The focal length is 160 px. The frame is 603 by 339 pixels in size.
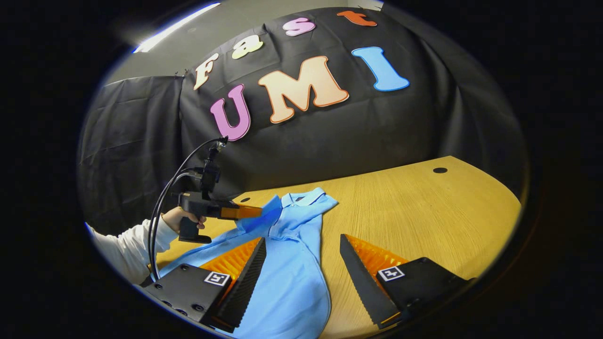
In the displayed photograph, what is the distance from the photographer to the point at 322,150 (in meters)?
0.635

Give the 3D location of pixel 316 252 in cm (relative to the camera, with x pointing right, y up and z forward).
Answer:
(2.6, -15.3, 22.6)

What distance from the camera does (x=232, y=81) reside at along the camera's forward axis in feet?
2.084

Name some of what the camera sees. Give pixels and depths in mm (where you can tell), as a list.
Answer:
- shirt [291,273]: 192 mm
- table [424,212]: 222 mm
- cable [157,206]
- sleeve [268,214]

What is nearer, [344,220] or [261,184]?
[344,220]

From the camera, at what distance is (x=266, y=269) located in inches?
8.32

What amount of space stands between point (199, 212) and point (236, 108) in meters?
0.680

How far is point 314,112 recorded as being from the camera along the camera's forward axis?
591mm

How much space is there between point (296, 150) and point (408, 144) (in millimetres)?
503

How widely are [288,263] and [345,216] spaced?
17.8 centimetres

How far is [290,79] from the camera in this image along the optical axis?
0.571 m

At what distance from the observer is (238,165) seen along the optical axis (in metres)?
0.789

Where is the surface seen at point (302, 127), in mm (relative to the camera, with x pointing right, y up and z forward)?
(5, 226, 627)

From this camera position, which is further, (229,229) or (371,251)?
(229,229)

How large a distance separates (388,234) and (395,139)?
476 millimetres

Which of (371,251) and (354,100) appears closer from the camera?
(371,251)

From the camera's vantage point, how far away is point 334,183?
594 mm

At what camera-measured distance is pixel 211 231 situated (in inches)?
15.81
